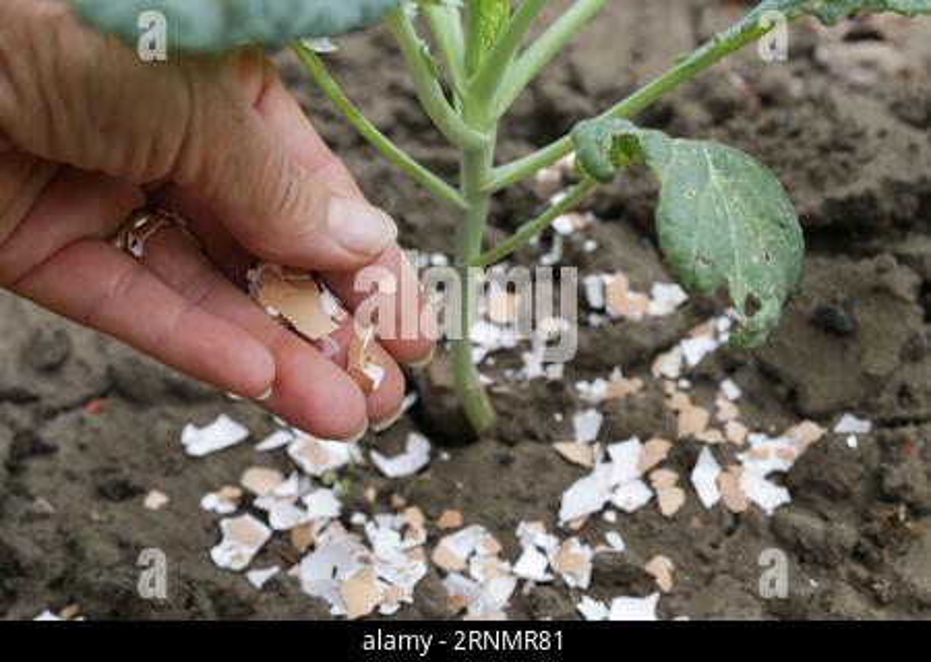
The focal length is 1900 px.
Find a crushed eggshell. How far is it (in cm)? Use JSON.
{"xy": [292, 301], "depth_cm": 50.1}
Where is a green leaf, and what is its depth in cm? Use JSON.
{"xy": [710, 218], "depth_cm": 44.0}
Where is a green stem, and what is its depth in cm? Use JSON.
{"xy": [464, 265], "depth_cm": 52.7}
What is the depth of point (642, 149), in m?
0.44
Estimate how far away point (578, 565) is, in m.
0.54
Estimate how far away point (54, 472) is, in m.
0.57
